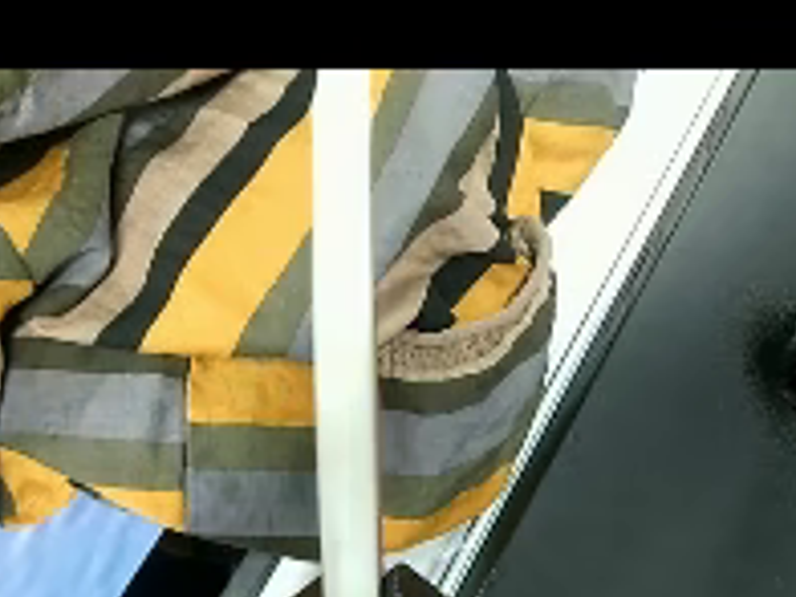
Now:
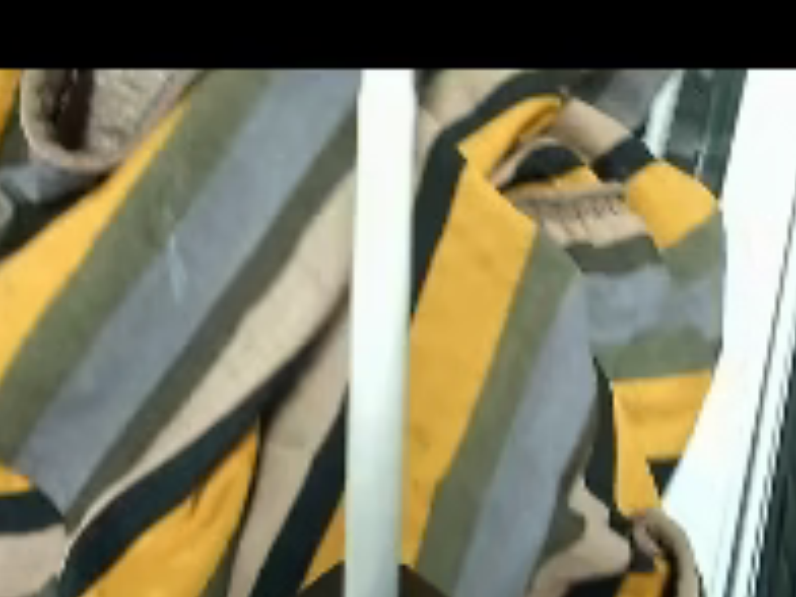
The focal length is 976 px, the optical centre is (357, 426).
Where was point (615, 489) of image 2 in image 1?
[508, 198]
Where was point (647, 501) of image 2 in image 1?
[530, 214]
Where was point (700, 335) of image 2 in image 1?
[611, 95]
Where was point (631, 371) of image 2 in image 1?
[544, 112]
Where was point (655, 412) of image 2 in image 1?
[557, 151]
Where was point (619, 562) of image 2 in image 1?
[487, 243]
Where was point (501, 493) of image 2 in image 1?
[402, 157]
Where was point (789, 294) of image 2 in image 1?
[707, 93]
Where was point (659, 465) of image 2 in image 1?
[550, 195]
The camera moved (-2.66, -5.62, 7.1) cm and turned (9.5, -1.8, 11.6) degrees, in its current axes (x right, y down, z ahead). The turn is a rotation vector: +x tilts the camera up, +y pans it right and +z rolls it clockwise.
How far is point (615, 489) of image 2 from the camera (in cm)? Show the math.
Match in image 1: (508, 198)
Lens distortion: small
Without the rotation = (508, 198) rotated by (-9.5, 1.8, -11.6) degrees = (503, 334)
Shift in y = 334 − 489 = -155 px
Pixels from centre = 334 − 426 = -92 px
Depth = (focal length × move down − pixels from centre × move ahead) ÷ shift = (976 × (-5.62) − (-92) × 7.1) ÷ (-155) = (-5485.12 − (-653.2)) ÷ (-155) = -4831.92 ÷ (-155) = 31.2 cm
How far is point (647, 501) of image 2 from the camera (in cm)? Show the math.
Match in image 1: (530, 214)
Lens distortion: small
Without the rotation = (530, 214) rotated by (-9.5, 1.8, -11.6) degrees = (528, 345)
Shift in y = 345 − 501 = -156 px
Pixels from centre = 345 − 426 = -81 px
Depth = (focal length × move down − pixels from centre × move ahead) ÷ shift = (976 × (-5.62) − (-81) × 7.1) ÷ (-156) = (-5485.12 − (-575.1)) ÷ (-156) = -4910.02 ÷ (-156) = 31.5 cm
